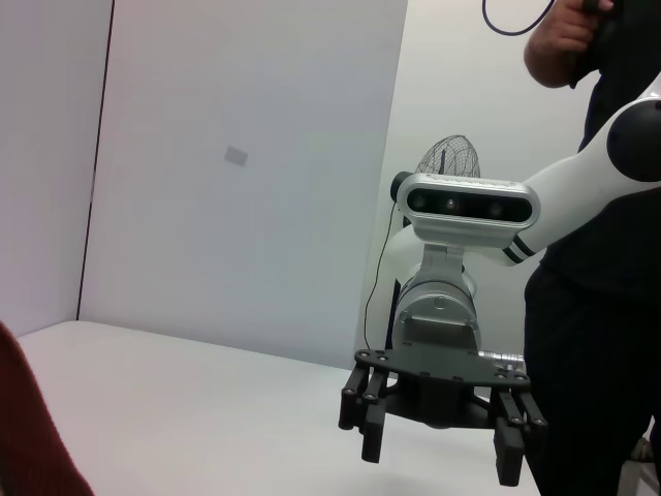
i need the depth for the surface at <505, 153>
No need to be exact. 210 cm.
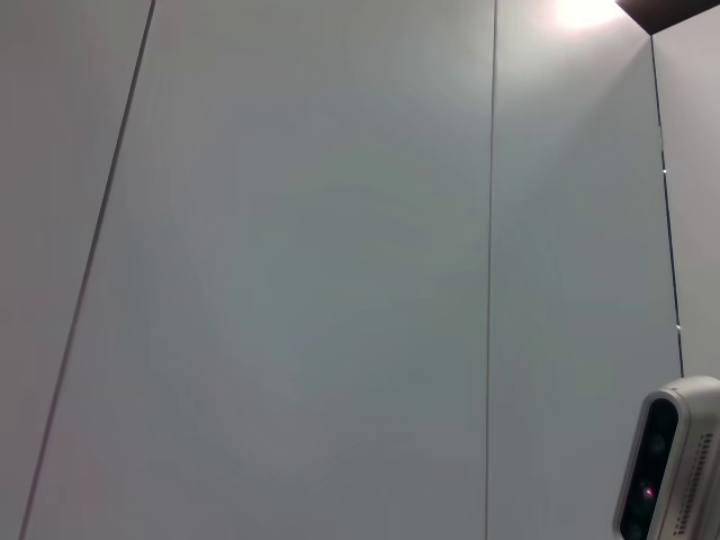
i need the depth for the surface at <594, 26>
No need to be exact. 95 cm.
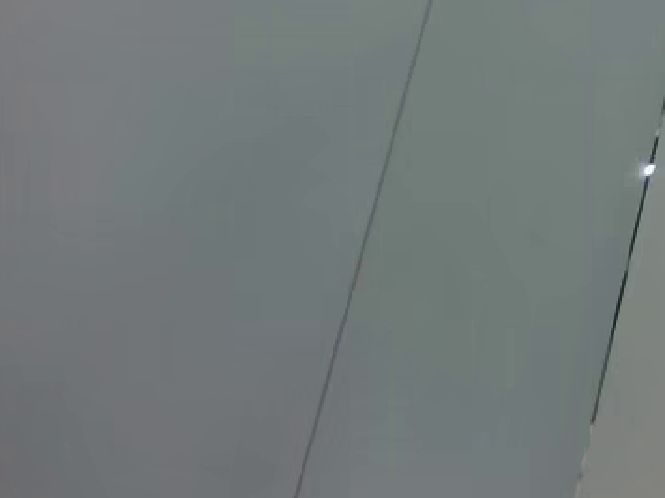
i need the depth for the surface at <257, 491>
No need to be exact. 70 cm.
